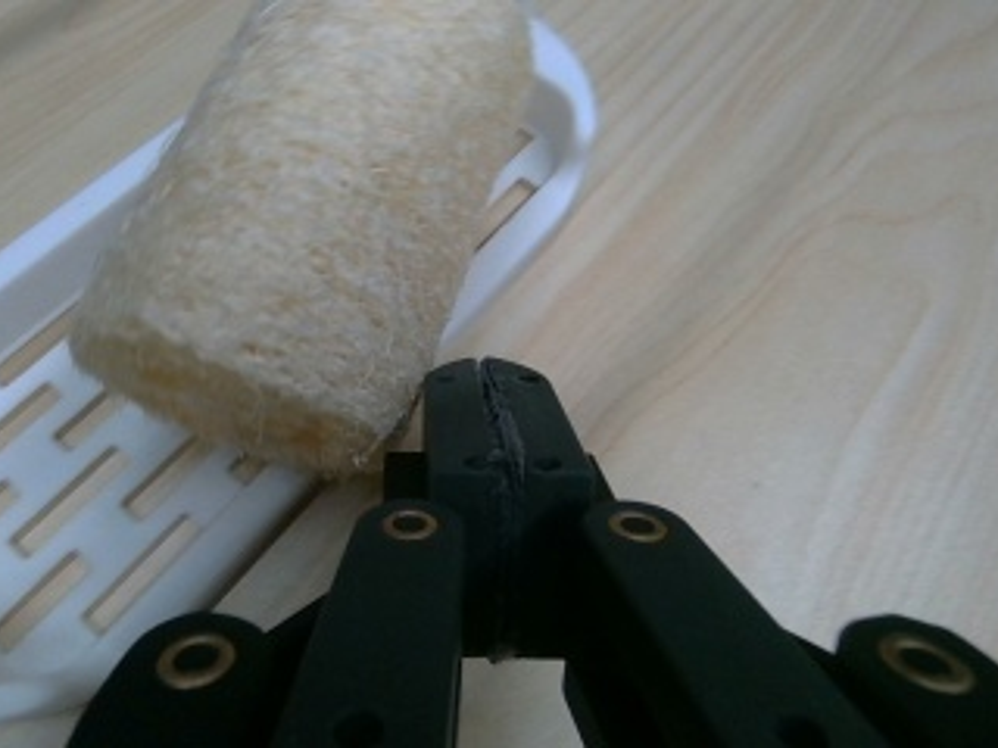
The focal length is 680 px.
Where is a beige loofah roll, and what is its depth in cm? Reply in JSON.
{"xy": [263, 313], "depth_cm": 8.4}
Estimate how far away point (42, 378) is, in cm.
12.2
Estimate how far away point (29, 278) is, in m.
0.117
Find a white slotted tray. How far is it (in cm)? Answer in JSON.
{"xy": [1, 522], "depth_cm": 11.2}
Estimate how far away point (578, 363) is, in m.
0.131
